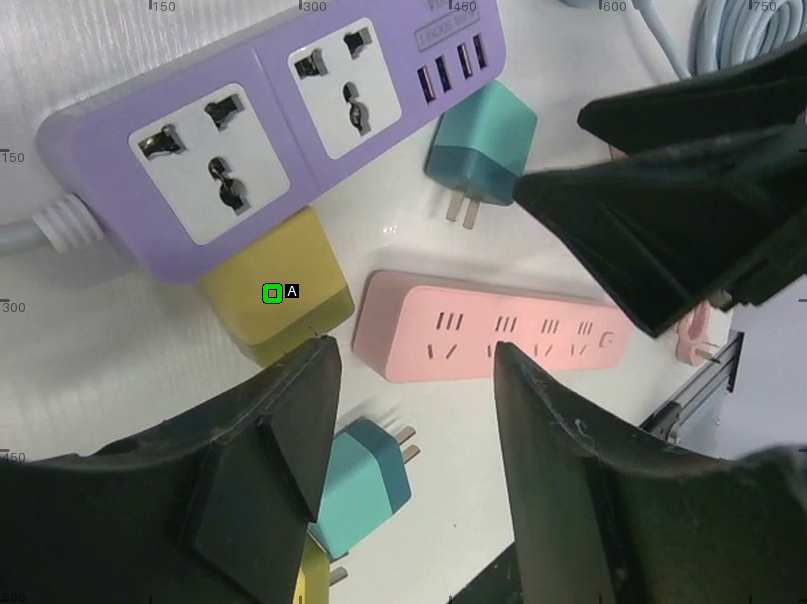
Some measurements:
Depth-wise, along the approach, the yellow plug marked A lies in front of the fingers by 0.023 m.
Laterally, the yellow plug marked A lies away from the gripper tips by 0.047 m to the left.
